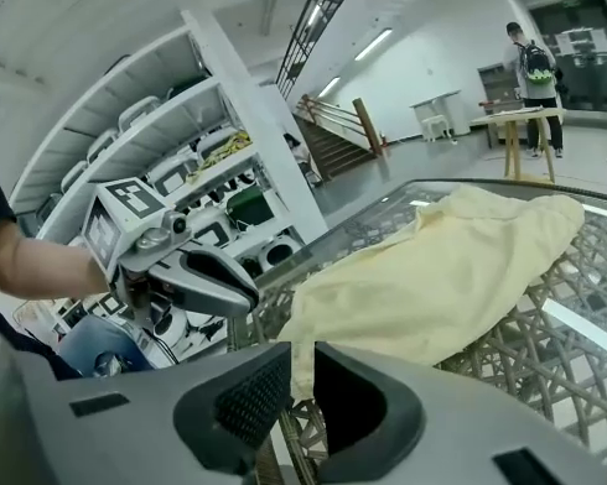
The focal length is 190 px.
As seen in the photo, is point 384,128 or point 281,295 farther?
point 384,128

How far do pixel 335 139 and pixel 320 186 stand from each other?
1.654 m

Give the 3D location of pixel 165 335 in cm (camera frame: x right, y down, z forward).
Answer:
(-94.1, 62.9, 101.0)

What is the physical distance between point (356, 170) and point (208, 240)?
321.0 cm

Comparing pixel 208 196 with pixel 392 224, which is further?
pixel 208 196

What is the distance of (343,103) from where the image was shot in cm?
427.5

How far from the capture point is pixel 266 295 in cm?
36.5

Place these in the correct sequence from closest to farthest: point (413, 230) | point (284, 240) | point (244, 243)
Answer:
point (413, 230), point (244, 243), point (284, 240)

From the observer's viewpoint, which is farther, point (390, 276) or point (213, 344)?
point (213, 344)

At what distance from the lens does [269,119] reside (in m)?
1.226

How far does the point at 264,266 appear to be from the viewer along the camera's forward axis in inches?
48.10

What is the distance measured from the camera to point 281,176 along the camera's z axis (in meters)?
1.374

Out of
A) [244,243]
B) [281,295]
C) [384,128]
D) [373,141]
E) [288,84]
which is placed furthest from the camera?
[288,84]

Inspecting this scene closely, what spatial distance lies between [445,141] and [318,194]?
2.527m

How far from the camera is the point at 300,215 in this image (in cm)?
149.4

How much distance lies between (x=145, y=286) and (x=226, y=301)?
8.0 cm

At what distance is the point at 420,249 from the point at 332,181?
11.131ft

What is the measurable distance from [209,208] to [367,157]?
3637 mm

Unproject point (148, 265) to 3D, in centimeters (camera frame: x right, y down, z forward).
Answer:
(-13.9, 1.9, 13.8)

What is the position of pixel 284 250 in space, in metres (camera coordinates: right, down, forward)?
(-0.128, 0.054, 1.245)

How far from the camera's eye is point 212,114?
1.084 meters

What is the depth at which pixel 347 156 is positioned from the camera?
12.419 ft

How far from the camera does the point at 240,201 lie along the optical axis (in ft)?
3.578
